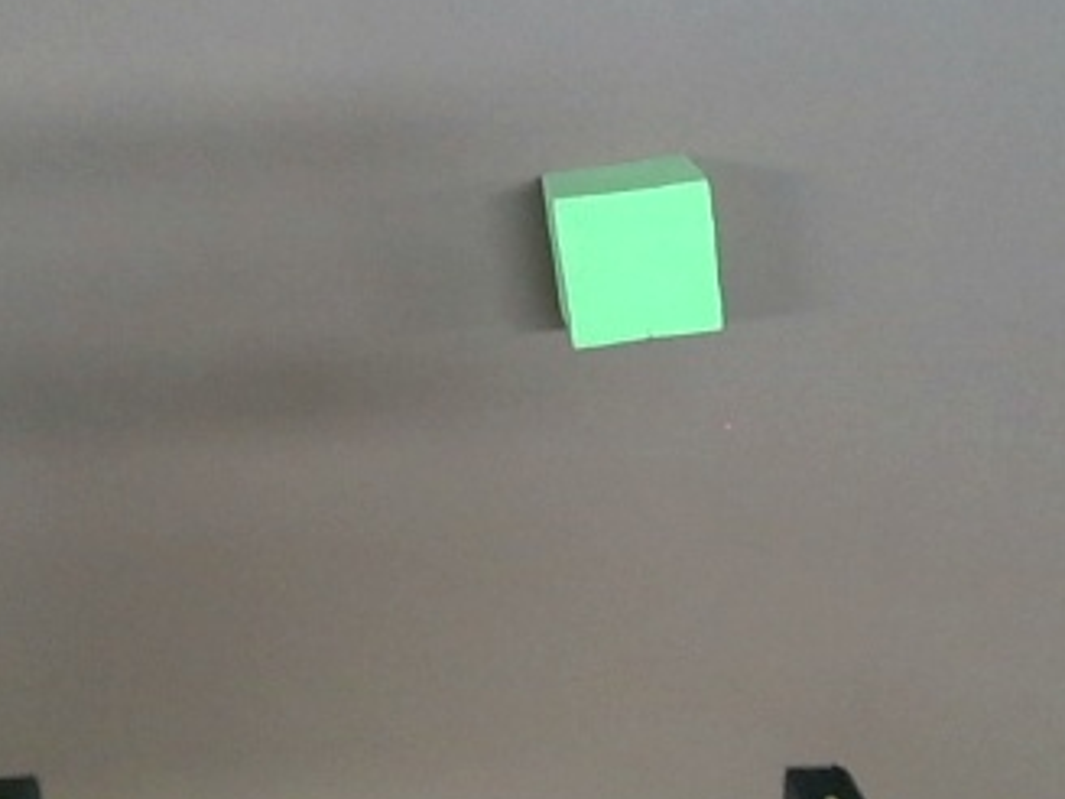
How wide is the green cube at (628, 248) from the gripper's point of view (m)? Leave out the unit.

0.062

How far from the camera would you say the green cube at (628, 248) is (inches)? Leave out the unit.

18.8

